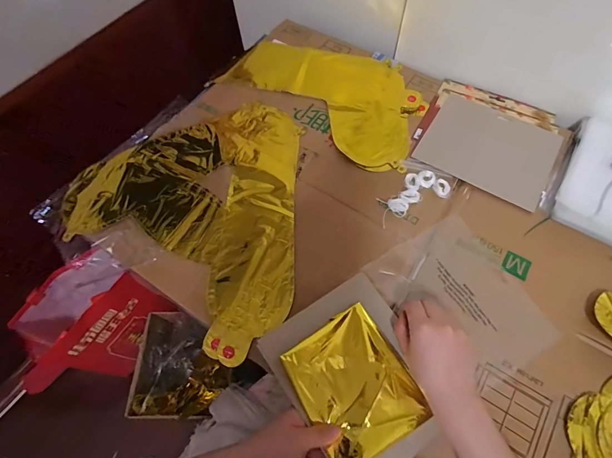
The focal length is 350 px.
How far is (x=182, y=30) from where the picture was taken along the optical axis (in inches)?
34.44

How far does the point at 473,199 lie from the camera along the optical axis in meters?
0.518

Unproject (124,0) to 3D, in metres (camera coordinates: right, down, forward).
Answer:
(-0.456, -0.575, 0.867)

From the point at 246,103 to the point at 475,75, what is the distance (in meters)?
0.425

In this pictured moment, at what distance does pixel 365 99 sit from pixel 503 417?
0.513 metres

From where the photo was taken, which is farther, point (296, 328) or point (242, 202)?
point (242, 202)

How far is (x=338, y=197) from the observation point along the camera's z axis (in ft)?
1.726

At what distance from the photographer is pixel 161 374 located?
2.872ft

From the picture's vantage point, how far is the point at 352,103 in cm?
61.1

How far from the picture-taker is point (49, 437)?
44.41 inches

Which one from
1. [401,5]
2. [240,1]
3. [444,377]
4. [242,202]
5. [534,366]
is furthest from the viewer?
[240,1]

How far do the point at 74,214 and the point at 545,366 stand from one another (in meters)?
0.691

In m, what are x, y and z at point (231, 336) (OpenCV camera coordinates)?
(-0.095, 0.137, 0.440)

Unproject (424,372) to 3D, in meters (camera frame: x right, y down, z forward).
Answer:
(0.125, 0.152, 0.366)

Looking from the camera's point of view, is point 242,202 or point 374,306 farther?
point 242,202

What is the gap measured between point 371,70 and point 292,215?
0.340 meters

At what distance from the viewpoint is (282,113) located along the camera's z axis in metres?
0.605

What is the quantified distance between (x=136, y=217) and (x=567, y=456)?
622mm

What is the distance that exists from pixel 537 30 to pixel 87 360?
5.149 feet

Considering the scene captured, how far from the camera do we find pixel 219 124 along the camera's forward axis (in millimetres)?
604

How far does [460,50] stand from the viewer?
2.029 ft

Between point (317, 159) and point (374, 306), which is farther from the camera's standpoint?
point (317, 159)

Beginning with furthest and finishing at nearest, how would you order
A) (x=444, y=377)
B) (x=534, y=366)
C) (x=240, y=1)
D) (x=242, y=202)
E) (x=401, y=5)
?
(x=240, y=1)
(x=401, y=5)
(x=242, y=202)
(x=534, y=366)
(x=444, y=377)
